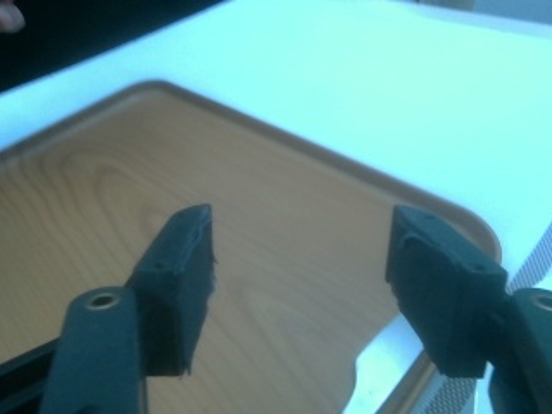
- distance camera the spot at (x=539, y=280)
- 0.21 meters
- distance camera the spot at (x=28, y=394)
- 0.06 meters
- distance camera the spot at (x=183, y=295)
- 0.07 meters
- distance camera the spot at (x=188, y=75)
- 0.43 meters
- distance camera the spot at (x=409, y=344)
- 0.19 meters
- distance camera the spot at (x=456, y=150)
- 0.29 meters
